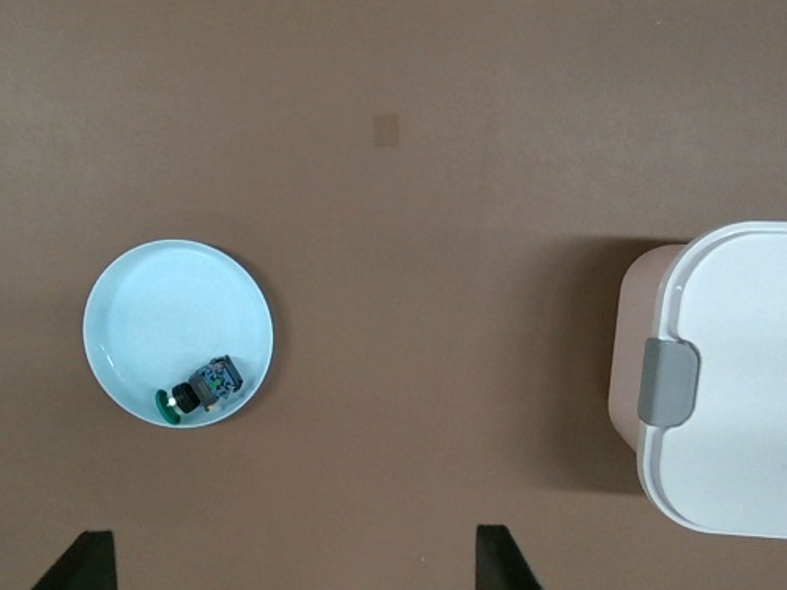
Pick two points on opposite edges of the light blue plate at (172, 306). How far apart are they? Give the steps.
Real span ≈ 18.5 cm
Edge pixels: (84, 333), (272, 333)
Span in pixels = 272 − 84 = 188 px
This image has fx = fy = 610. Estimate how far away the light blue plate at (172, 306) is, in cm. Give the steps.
Distance from the camera = focal length × real span / span in pixels = 610 × 18.5 / 188 = 60.0 cm
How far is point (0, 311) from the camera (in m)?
0.614
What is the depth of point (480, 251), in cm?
59.2
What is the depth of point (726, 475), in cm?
46.0
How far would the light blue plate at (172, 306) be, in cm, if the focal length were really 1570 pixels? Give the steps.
Distance from the camera = focal length × real span / span in pixels = 1570 × 18.5 / 188 = 154.5 cm
